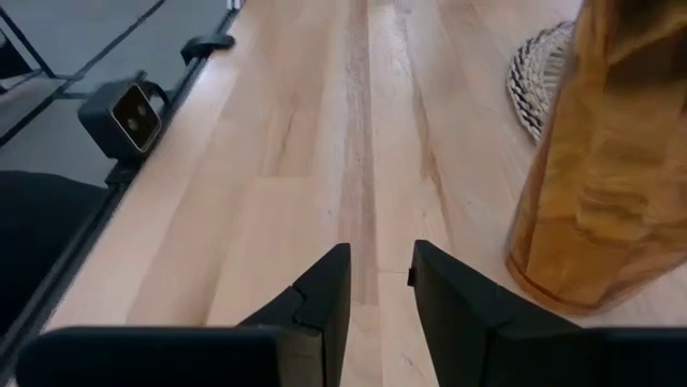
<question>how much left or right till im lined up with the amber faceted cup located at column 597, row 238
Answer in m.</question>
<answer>right by 0.094</answer>
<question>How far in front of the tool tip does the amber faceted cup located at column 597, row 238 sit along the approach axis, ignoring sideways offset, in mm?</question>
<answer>31</answer>
